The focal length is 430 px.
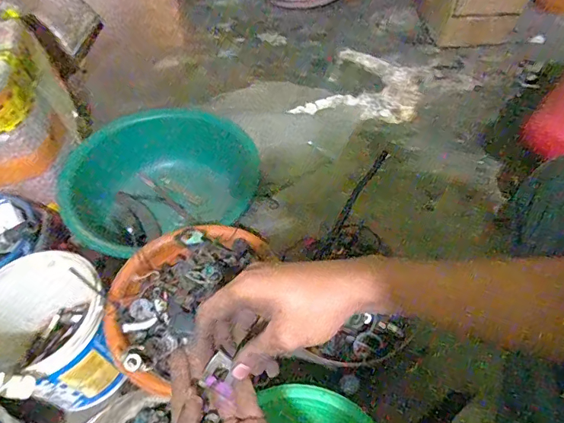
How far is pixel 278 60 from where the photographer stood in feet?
3.77

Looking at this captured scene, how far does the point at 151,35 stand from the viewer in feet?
4.30

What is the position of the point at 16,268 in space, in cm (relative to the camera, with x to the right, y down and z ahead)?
(-39.9, 8.5, 65.6)

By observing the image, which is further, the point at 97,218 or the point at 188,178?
the point at 188,178

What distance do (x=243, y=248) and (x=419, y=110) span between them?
23.68 inches

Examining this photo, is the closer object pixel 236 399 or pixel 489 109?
pixel 236 399

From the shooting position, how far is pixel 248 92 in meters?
1.13

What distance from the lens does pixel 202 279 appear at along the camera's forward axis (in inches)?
21.73

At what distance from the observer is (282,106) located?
1121 millimetres

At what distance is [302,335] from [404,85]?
90.3 centimetres

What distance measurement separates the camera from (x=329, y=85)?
110.7 centimetres

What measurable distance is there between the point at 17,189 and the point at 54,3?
49.7cm

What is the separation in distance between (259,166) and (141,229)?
0.28 m

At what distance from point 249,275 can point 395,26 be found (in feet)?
3.35

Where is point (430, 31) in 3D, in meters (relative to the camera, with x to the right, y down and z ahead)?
(0.385, -0.466, 1.093)

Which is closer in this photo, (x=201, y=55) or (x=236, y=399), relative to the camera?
(x=236, y=399)

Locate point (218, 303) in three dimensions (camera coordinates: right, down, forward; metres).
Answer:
(-0.051, 0.074, 0.345)

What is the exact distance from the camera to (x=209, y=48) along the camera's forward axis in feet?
3.95

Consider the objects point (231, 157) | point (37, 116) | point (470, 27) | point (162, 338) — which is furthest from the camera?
point (470, 27)

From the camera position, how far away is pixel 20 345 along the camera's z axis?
2.320 feet

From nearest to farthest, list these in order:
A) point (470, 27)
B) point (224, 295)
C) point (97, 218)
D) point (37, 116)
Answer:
point (224, 295) → point (37, 116) → point (97, 218) → point (470, 27)

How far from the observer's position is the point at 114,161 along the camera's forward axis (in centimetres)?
86.1

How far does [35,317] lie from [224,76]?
77.8cm
